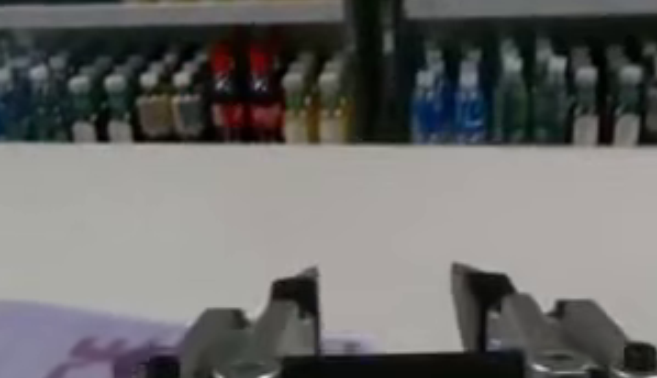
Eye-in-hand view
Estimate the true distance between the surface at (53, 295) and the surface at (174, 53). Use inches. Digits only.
48.7
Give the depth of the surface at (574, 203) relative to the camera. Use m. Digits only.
0.458
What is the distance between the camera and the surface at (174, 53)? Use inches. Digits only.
62.9
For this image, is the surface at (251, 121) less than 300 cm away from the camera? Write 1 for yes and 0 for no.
1
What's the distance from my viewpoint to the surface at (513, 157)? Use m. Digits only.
0.521
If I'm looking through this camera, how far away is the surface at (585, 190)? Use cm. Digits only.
47.1
